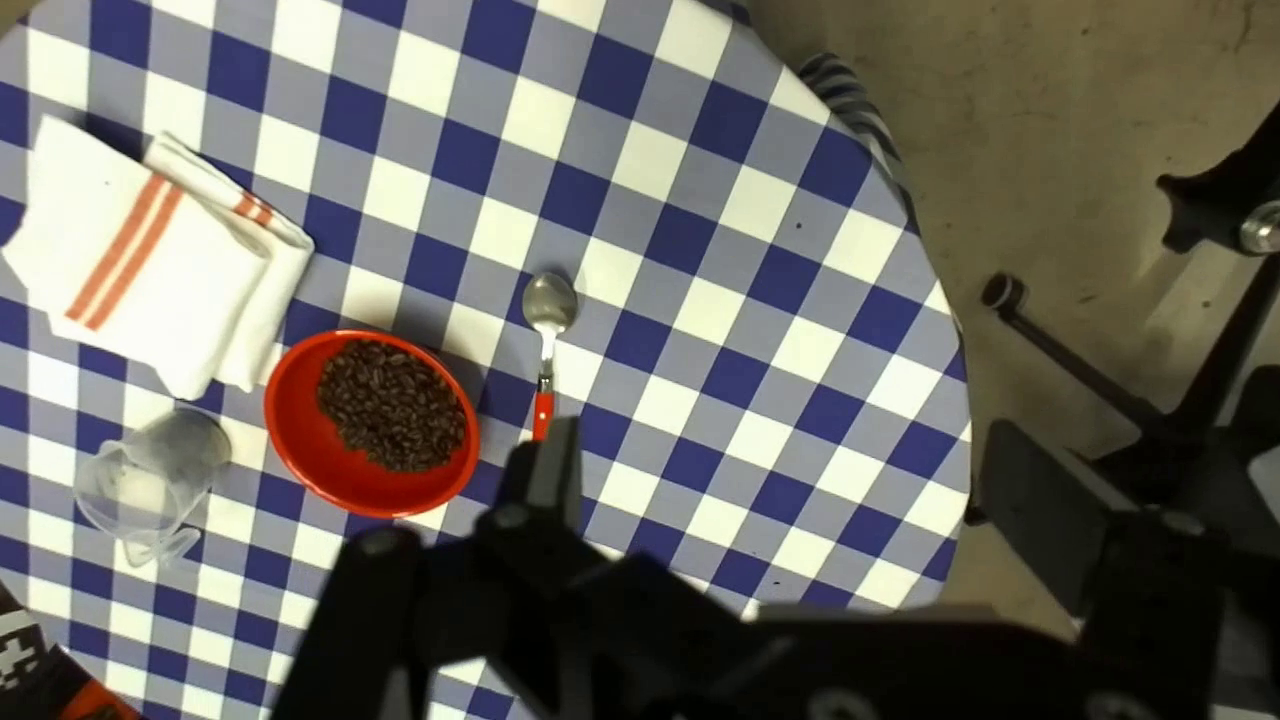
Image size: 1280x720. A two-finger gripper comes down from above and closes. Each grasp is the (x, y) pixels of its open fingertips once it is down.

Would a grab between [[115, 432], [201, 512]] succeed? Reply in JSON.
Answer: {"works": true}

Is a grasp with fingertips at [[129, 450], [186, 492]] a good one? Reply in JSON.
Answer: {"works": false, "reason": "too_narrow"}

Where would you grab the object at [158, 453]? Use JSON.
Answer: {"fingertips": [[112, 434], [204, 511]]}

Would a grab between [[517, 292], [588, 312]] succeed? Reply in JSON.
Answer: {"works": true}

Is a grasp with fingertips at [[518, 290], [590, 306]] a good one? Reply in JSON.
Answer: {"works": true}

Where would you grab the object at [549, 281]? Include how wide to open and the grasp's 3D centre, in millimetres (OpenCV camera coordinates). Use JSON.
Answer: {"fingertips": [[513, 312], [592, 322]], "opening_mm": 59, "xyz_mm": [-66, -32, 549]}

